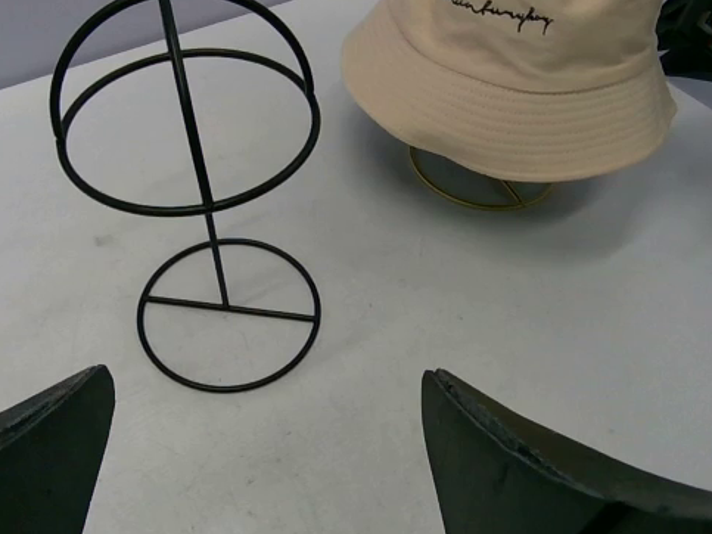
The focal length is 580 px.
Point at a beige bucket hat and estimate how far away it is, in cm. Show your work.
Position in the image: (509, 62)
Endpoints: (342, 66), (659, 66)
Span in the image = 659 − 342 = 317 px
True span ≈ 23.0 cm
Depth = focal length × true span ÷ span in the image = 580 × 23.0 ÷ 317 = 42.1 cm
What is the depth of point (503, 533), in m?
0.094
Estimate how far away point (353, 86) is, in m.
0.464
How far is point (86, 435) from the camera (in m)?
0.130
